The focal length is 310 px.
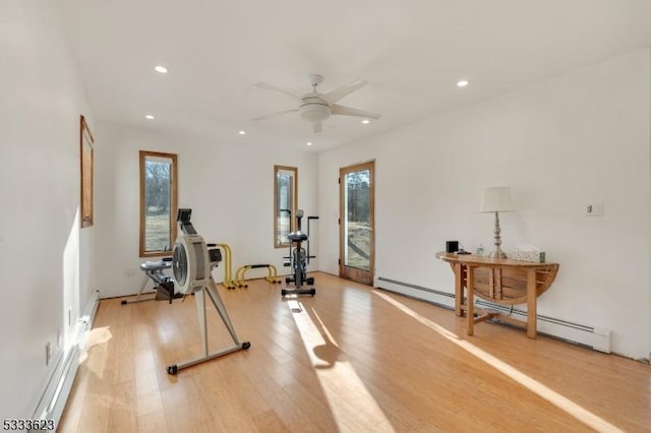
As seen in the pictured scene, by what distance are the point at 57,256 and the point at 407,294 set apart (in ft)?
14.0

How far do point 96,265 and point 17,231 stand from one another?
3.85 metres

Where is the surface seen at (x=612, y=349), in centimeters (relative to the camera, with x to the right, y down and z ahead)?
(264, 122, 288)

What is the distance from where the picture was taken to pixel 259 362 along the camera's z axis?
2.70m

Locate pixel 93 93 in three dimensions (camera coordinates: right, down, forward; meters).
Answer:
(-2.71, -1.44, 3.66)

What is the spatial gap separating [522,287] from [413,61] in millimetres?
2577

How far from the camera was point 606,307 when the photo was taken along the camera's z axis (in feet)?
9.62

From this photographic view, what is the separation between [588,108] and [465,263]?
191 centimetres

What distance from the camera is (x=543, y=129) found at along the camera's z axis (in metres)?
3.36

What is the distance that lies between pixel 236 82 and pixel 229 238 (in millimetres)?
3288

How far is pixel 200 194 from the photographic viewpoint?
5621mm

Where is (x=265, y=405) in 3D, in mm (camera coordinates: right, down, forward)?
(-397, 1259, 2094)

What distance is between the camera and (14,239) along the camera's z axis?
1.41 m

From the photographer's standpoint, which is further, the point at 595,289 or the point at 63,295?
the point at 595,289

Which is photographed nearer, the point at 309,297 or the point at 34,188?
the point at 34,188

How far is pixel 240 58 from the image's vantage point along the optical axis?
2865 millimetres

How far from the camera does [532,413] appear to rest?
6.61ft

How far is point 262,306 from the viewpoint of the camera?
14.4 feet

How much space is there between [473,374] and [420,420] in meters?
0.81

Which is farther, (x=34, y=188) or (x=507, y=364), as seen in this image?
(x=507, y=364)

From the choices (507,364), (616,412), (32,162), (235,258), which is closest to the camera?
(32,162)

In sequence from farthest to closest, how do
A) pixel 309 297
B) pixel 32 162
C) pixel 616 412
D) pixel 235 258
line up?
pixel 235 258, pixel 309 297, pixel 616 412, pixel 32 162

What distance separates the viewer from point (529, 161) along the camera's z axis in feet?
11.4
